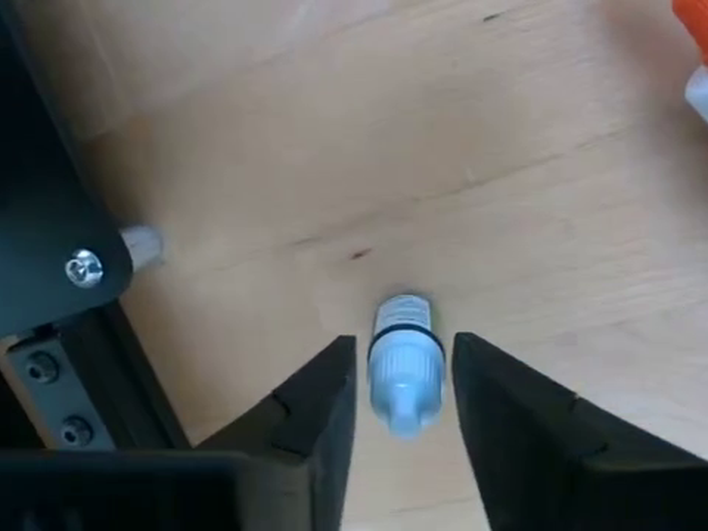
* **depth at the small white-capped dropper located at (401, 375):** 9.7 centimetres
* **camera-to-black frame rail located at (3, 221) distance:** 10.9 centimetres
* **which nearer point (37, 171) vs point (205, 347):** point (37, 171)
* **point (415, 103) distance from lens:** 12.0 centimetres
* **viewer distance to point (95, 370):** 12.3 centimetres
